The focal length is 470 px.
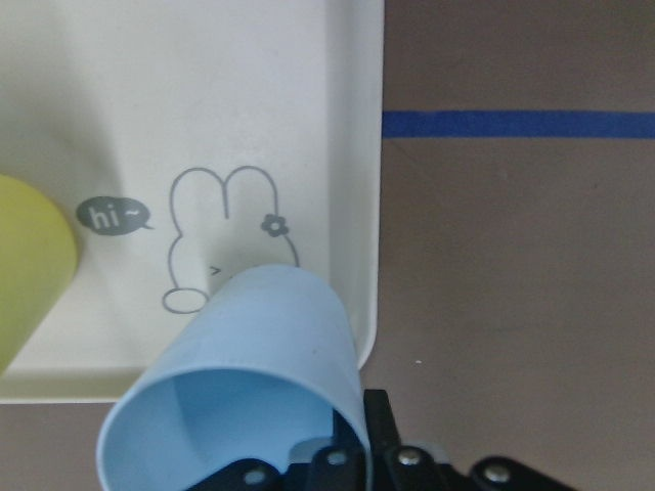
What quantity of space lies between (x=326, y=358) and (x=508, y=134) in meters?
0.11

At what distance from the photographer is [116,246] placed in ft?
0.63

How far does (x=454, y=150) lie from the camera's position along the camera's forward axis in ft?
0.60

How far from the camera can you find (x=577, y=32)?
17.0 cm

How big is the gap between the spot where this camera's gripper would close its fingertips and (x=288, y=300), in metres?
0.05

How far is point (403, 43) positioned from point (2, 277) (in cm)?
14.9

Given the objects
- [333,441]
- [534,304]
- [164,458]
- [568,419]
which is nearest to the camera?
[333,441]

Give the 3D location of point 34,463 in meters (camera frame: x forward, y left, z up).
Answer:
(0.231, 0.144, -0.106)

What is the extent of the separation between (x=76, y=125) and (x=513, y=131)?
0.16 meters

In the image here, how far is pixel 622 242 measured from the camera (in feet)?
0.65

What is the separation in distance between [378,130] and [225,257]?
8.0 cm

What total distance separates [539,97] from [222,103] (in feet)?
0.39

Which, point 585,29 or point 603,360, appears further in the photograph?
point 603,360

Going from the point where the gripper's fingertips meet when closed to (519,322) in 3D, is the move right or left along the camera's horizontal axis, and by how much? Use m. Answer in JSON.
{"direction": "right", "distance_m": 0.072}

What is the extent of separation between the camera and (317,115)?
176 millimetres

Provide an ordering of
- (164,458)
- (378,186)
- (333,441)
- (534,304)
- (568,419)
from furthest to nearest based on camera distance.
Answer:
1. (568,419)
2. (534,304)
3. (378,186)
4. (164,458)
5. (333,441)

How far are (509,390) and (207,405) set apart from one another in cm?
13.9

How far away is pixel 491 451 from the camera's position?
236 mm

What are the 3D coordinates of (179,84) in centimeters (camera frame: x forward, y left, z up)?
(17.1, 5.4, 5.9)

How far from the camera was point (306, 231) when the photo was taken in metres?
0.19

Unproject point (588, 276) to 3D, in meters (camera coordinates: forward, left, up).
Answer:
(0.204, -0.112, -0.013)

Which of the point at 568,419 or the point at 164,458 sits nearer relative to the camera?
the point at 164,458

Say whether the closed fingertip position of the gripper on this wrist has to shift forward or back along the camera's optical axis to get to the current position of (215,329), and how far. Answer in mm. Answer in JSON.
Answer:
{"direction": "back", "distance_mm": 20}

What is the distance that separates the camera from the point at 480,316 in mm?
209

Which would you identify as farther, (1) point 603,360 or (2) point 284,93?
(1) point 603,360

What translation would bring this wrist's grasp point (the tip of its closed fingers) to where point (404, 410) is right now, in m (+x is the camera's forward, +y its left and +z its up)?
(0.066, -0.023, -0.020)

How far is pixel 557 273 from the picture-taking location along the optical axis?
20.3 centimetres
